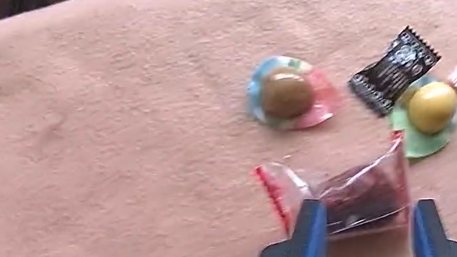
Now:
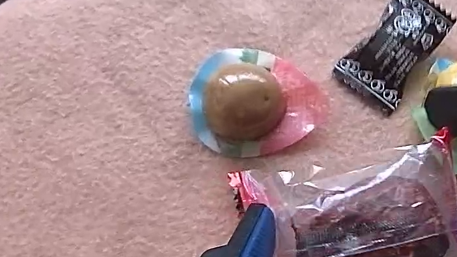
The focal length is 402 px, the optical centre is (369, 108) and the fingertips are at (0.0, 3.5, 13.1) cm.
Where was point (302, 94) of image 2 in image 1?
[326, 93]
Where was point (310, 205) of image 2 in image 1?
[317, 182]
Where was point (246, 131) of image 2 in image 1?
[286, 111]
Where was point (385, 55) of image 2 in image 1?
[385, 75]
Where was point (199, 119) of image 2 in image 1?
[255, 100]
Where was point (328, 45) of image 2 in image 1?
[348, 63]
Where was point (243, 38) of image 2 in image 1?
[291, 50]
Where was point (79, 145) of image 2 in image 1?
[165, 104]
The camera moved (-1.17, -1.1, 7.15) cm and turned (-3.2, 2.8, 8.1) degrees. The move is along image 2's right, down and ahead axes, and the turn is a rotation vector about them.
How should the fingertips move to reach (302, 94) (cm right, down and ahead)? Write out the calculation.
Match in image 1: (326, 93)
Lens distortion: small
With the camera's turn undone = (326, 93) rotated by (3.2, -2.8, -8.1) degrees = (303, 78)
Shift in y = 78 - 94 = -16 px
Pixels from centre = 78 - 108 = -30 px
Depth = (focal length * move down - pixels from centre * move ahead) / shift = (402 * (-1.1) - (-30) * 7.15) / (-16) = (-442.2 - (-214.5)) / (-16) = -227.7 / (-16) = 14.2 cm
Right of the camera = (x - centre x) * depth / focal length = (302 - 369) * 14.2 / 402 = -2.4 cm
Down from the camera = (y - centre y) * depth / focal length = (94 - 108) * 14.2 / 402 = -0.5 cm
From the fingertips = (right, down, depth) - fingertips = (-2.4, -0.5, 14.2) - (0.0, 3.5, 13.1) = (-2.4, -4.0, 1.1) cm
Would closing now pinch that exact spot? no
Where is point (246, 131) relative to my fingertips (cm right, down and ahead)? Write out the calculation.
Match in image 1: (286, 111)
Lens distortion: small
With the camera's turn undone = (286, 111) rotated by (3.2, -2.8, -8.1) degrees = (265, 102)
Shift in y = 102 - 131 = -29 px
Pixels from centre = 102 - 108 = -6 px
Depth = (focal length * move down - pixels from centre * move ahead) / shift = (402 * (-1.1) - (-6) * 7.15) / (-29) = (-442.2 - (-42.9)) / (-29) = -399.3 / (-29) = 13.8 cm
Right of the camera ~ -4.4 cm
Down from the camera ~ 0.8 cm
From the fingertips = (right, down, depth) - fingertips = (-4.4, 0.8, 13.8) - (0.0, 3.5, 13.1) = (-4.4, -2.7, 0.7) cm
Would closing now pinch that exact spot? no
